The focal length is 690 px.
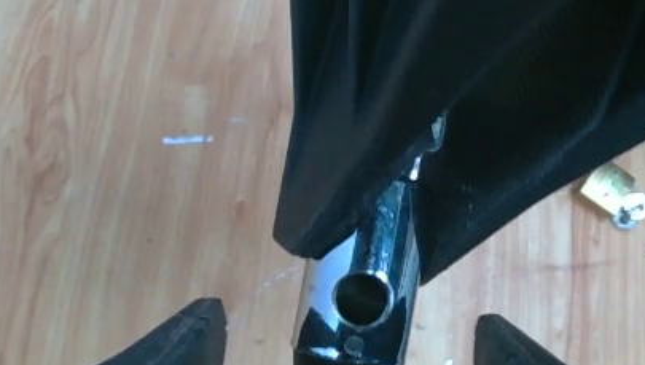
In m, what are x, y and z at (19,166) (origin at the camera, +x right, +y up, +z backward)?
(-0.157, 0.008, -0.365)

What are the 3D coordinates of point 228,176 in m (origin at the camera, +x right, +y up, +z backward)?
(-0.051, 0.003, -0.379)

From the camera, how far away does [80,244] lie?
358 mm

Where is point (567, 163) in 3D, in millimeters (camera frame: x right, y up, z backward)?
(44, 3, -123)

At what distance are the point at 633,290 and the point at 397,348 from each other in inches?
12.07

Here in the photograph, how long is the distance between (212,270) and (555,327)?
19.3cm

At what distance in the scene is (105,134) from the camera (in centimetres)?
37.7

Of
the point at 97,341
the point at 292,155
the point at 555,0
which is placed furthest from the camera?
the point at 97,341

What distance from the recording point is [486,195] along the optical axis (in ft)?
0.433

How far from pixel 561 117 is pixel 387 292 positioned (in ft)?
0.155

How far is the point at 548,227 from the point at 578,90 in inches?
11.74

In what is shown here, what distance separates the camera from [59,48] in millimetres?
387

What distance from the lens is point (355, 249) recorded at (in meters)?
0.137

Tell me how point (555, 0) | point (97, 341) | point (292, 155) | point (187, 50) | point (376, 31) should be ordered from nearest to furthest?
point (555, 0), point (376, 31), point (292, 155), point (97, 341), point (187, 50)

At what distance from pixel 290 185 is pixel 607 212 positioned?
31.5cm

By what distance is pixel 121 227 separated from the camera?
364mm

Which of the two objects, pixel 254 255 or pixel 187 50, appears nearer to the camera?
pixel 254 255

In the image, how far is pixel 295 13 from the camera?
13.9 cm

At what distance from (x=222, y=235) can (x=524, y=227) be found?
173mm

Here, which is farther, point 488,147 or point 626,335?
point 626,335

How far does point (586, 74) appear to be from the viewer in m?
0.114

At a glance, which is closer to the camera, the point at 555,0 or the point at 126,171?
the point at 555,0

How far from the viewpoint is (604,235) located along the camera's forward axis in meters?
0.400
